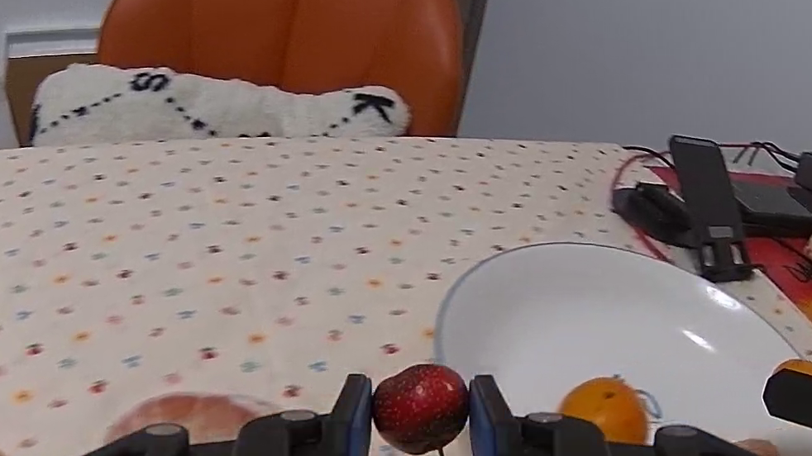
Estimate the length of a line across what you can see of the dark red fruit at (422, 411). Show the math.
Actual span: about 2.1 cm
Edges: (403, 371), (441, 448)
Apparent span = sqrt((441 - 403)^2 + (448 - 371)^2) = 86 px
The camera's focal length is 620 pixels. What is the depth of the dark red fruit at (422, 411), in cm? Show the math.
Depth = focal length * actual span / apparent span = 620 * 2.1 / 86 = 15.1 cm
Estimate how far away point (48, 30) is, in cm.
132.5
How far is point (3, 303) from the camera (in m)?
0.265
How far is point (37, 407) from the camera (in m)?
0.220
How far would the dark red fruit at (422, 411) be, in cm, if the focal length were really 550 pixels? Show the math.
Depth = focal length * actual span / apparent span = 550 * 2.1 / 86 = 13.4 cm
